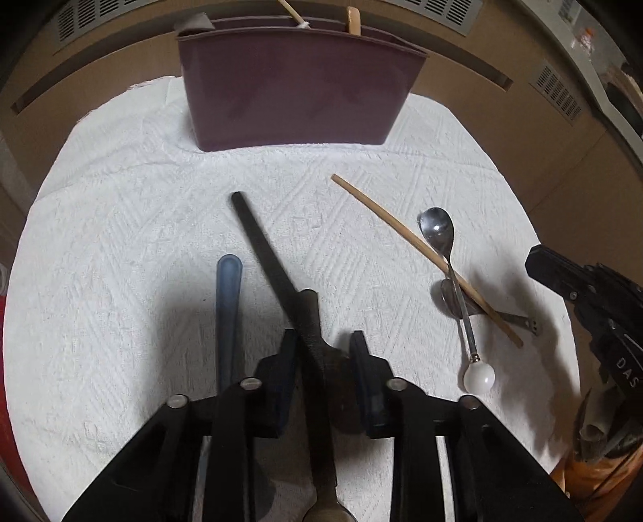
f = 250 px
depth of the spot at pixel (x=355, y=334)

About 11.8 centimeters.

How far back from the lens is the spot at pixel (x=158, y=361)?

About 10.6 centimeters.

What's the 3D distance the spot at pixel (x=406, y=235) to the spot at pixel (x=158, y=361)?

About 17.8 centimeters.

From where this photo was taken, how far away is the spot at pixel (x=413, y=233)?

About 17.4 centimeters.

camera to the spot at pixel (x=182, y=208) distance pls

About 14.7 centimeters.

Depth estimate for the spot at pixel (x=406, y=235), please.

About 17.0 centimeters.

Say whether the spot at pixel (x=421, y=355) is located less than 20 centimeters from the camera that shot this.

Yes.

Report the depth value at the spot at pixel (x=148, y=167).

About 15.5 centimeters.

